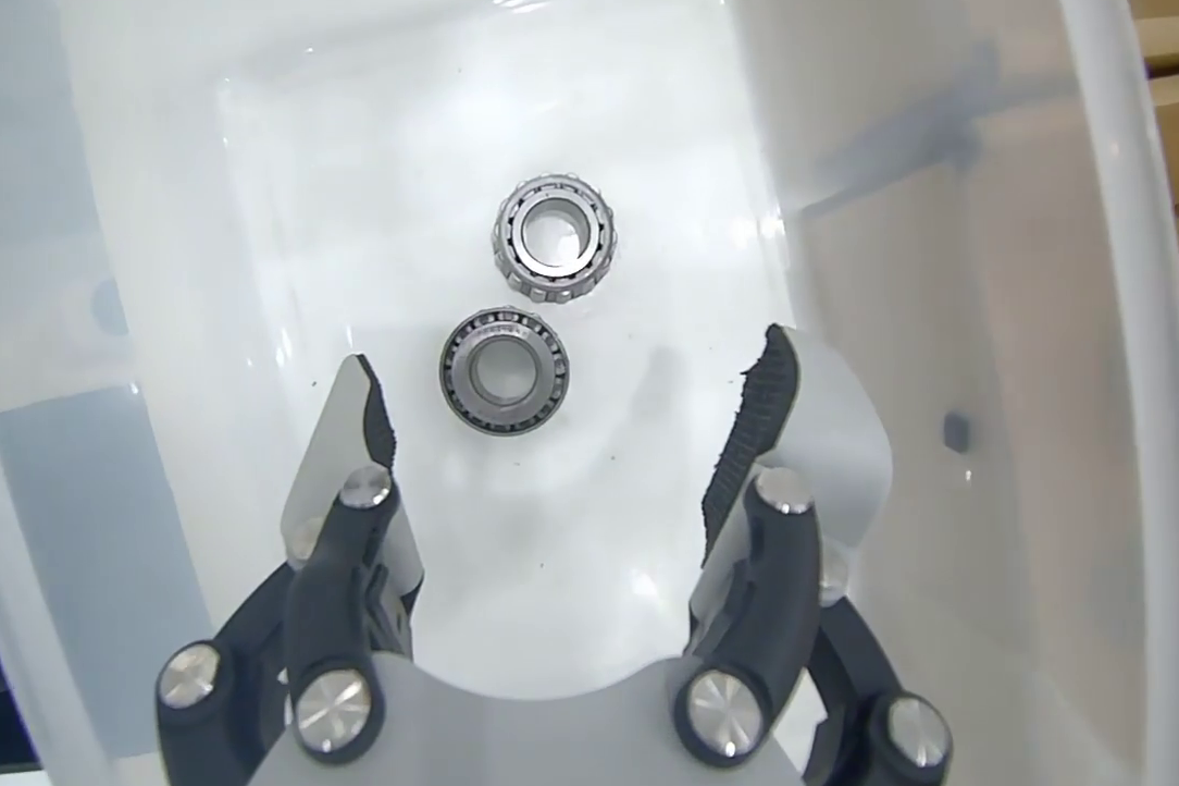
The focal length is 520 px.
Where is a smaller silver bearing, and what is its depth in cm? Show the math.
Pixel: (553, 233)
Endpoints: (554, 174), (554, 302)
Size in the image = 302 - 174 = 128 px
Actual size ~ 3.7 cm
Distance = focal length * actual size / size in the image = 520 * 3.7 / 128 = 15.0 cm
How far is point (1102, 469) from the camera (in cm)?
8.5
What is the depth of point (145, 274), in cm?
16.4
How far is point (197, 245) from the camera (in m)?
0.164
